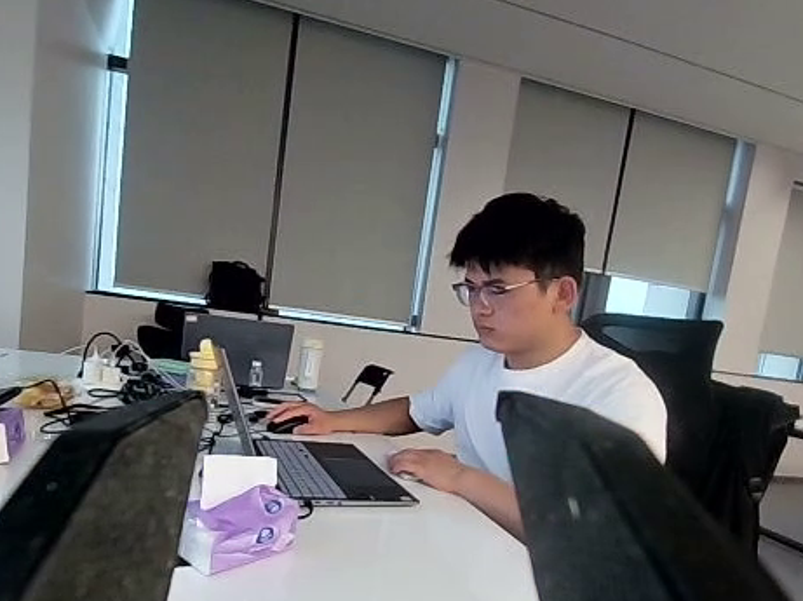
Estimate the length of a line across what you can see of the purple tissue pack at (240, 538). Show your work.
Physical size ~ 7.0 cm
Edges: (231, 499), (247, 564)
Size in the image = sqrt((247 - 231)**2 + (564 - 499)**2) = 67 px
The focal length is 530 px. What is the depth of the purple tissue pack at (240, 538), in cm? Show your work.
Depth = focal length * physical size / size in the image = 530 * 7.0 / 67 = 55.4 cm
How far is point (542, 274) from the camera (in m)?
0.852
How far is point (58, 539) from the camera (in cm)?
6.0
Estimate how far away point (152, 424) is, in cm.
8.2
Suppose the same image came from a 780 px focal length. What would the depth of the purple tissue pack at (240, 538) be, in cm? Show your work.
Depth = focal length * physical size / size in the image = 780 * 7.0 / 67 = 81.5 cm
